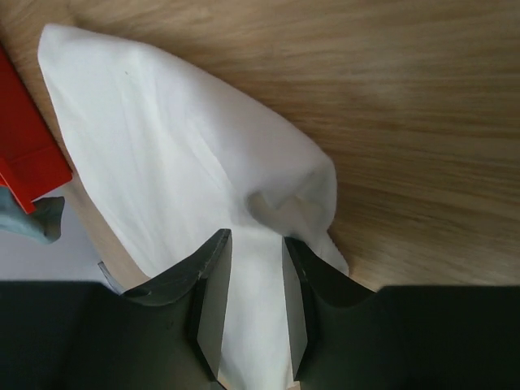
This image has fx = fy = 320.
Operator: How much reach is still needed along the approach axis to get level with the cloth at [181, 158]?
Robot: The remaining forward travel before the fingers are even with the cloth at [181, 158] is 0.040 metres.
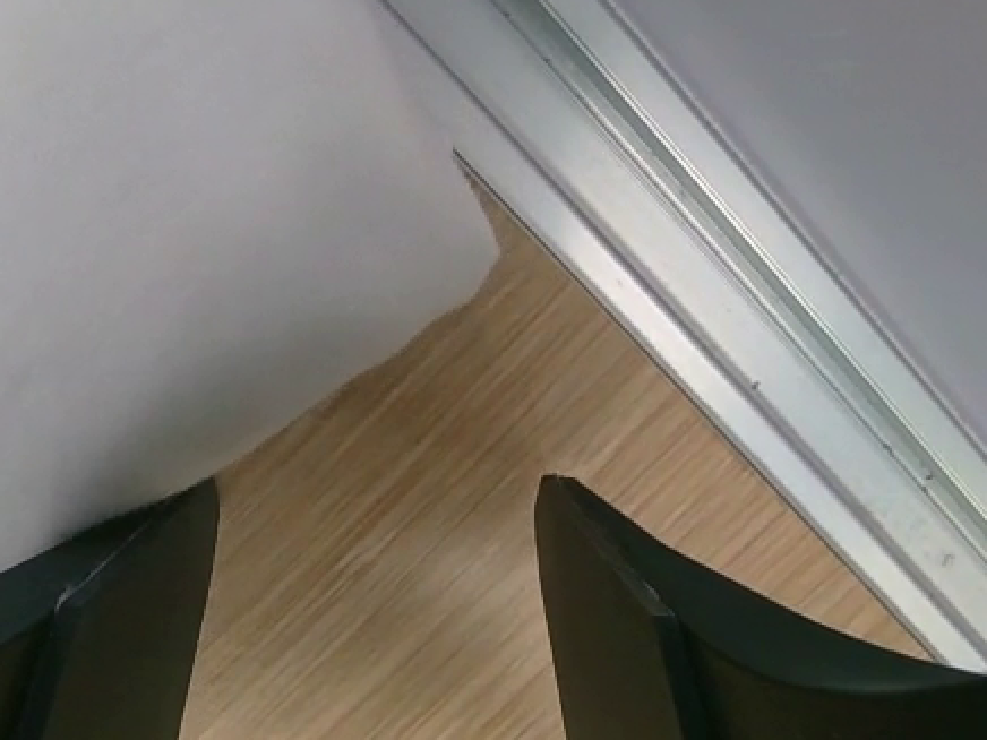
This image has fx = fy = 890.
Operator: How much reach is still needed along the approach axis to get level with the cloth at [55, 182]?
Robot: The remaining forward travel before the fingers are even with the cloth at [55, 182] is 0.039 metres.
